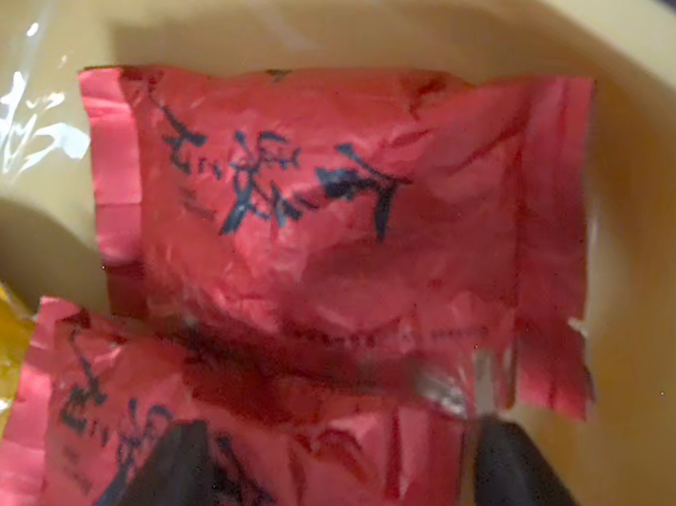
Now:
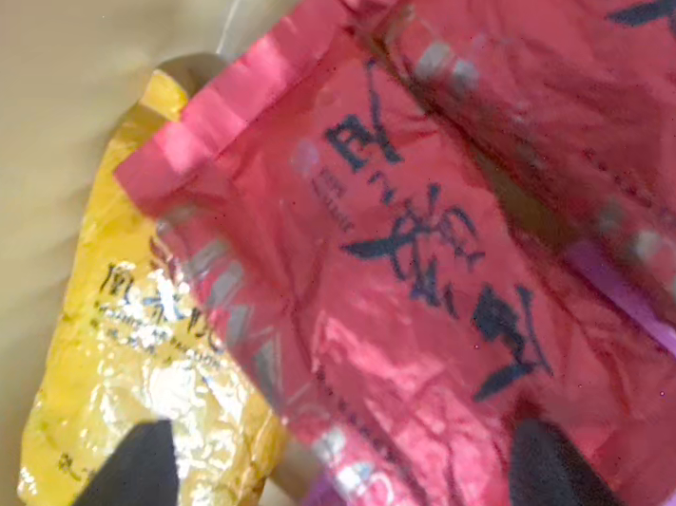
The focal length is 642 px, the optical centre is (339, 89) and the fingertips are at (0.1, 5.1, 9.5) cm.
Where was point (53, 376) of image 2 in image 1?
out of view
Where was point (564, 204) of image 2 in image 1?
[268, 368]
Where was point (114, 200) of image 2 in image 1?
out of view
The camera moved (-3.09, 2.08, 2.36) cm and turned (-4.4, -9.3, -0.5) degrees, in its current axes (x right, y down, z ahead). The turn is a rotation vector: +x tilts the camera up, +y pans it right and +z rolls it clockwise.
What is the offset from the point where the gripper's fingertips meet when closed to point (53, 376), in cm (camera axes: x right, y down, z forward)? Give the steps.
In image 1: out of view, so can't triangulate
Estimated depth ≈ 14.5 cm
Right of the camera ≈ -6.5 cm
Down from the camera ≈ 6.1 cm
From the fingertips = (right, down, depth) - fingertips = (-6.5, 6.1, 14.5) - (0.1, 5.1, 9.5) = (-6.6, 1.0, 5.0) cm
Would closing now pinch that exact spot? no
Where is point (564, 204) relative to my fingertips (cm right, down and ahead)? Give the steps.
In image 1: (268, 368)
Lens distortion: small
Corrected for the turn = (268, 368) rotated by (4.4, 9.3, 0.5) degrees = (371, 310)
Parallax in x = 371 - 564 = -193 px
Pixels from centre = 371 - 339 = 32 px
Depth = (focal length * move right - pixels from centre * move ahead) / parallax = (642 * (-3.09) - 32 * 2.36) / (-193) = (-1983.78 - 75.52) / (-193) = -2059.3 / (-193) = 10.7 cm
Right of the camera = (x - centre x) * depth / focal length = (564 - 339) * 10.7 / 642 = 3.8 cm
Down from the camera = (y - centre y) * depth / focal length = (204 - 89) * 10.7 / 642 = 1.9 cm
From the fingertips = (right, down, depth) - fingertips = (3.8, 1.9, 10.7) - (0.1, 5.1, 9.5) = (3.7, -3.2, 1.2) cm
Would closing now pinch that exact spot? no
